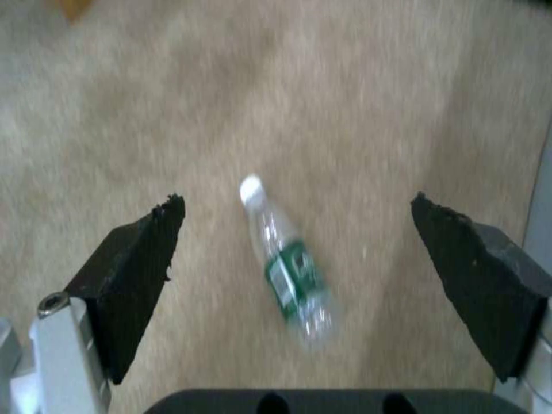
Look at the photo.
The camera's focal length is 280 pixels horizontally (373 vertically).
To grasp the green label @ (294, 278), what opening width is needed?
5.3 cm
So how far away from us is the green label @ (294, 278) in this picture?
31.8 cm
